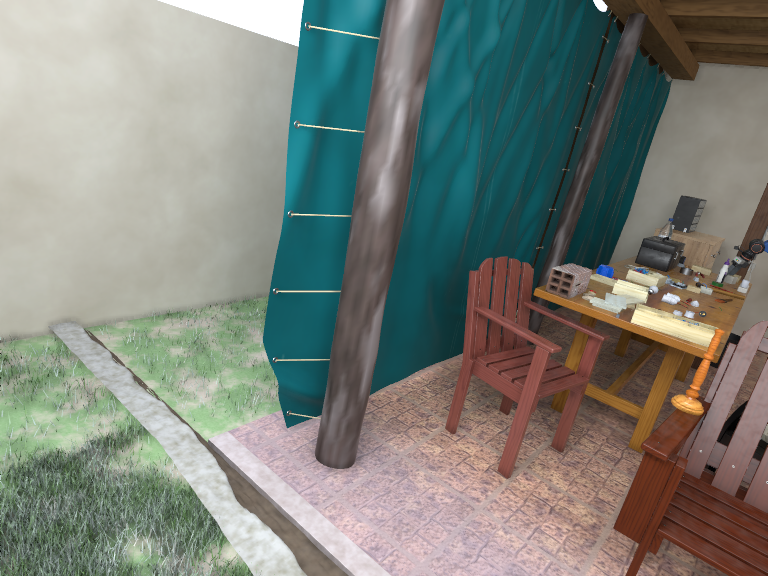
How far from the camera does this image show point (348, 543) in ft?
5.362

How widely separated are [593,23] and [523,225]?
4.274 ft

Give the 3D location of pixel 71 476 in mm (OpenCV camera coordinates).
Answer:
(-1074, 648, 1679)

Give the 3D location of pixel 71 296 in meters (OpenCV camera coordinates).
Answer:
(-1.659, 0.045, 2.594)

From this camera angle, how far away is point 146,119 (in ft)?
8.458

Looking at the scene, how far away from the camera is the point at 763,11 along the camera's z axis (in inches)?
124.79

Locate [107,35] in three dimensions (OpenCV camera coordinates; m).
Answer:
(-1.311, -1.197, 2.317)

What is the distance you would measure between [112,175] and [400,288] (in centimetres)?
161.3

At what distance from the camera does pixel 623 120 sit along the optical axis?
416.8cm

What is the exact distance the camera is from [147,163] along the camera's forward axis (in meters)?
2.659

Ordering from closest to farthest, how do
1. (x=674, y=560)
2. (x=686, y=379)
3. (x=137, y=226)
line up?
1. (x=674, y=560)
2. (x=137, y=226)
3. (x=686, y=379)

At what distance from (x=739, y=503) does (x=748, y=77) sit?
455.3cm

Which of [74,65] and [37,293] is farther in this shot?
[37,293]

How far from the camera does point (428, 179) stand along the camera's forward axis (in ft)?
7.500

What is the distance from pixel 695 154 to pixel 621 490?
158.22 inches

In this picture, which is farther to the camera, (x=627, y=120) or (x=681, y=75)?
(x=681, y=75)

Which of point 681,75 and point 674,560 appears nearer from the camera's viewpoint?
point 674,560

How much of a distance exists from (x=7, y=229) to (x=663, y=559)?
312.3 centimetres

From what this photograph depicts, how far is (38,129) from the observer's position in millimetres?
2237

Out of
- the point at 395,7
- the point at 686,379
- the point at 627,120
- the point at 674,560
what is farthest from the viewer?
the point at 627,120

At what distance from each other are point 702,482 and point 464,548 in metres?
0.826

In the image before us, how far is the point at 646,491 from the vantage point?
1.389 metres

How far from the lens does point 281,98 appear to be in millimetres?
3162
